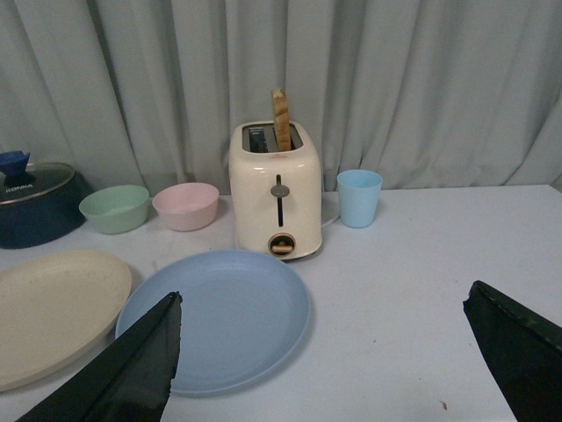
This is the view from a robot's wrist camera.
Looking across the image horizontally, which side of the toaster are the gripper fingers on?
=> Right
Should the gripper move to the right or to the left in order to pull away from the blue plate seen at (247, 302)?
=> Right
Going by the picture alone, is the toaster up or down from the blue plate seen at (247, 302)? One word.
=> Up
